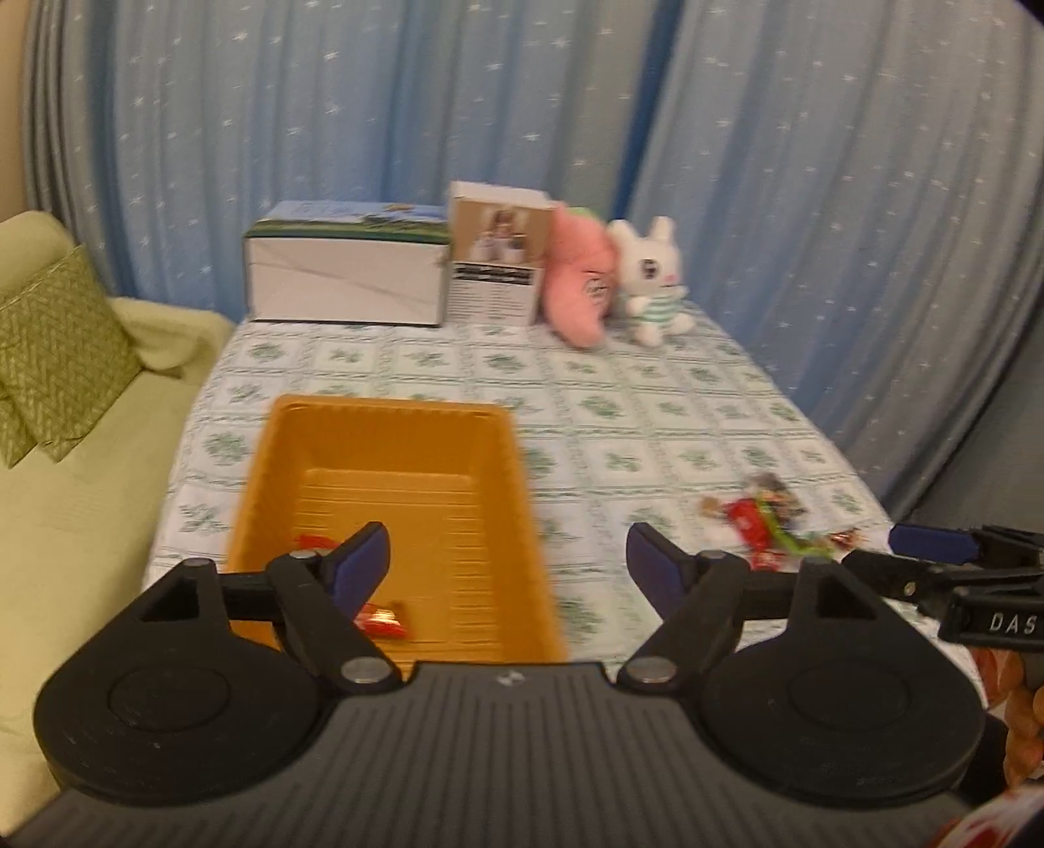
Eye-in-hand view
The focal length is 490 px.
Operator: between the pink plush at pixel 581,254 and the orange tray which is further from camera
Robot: the pink plush
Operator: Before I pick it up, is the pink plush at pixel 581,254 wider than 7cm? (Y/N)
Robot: Y
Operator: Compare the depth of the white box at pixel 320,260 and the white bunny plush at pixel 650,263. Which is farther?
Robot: the white bunny plush
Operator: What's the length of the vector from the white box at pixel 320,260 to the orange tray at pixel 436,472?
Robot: 33.2cm
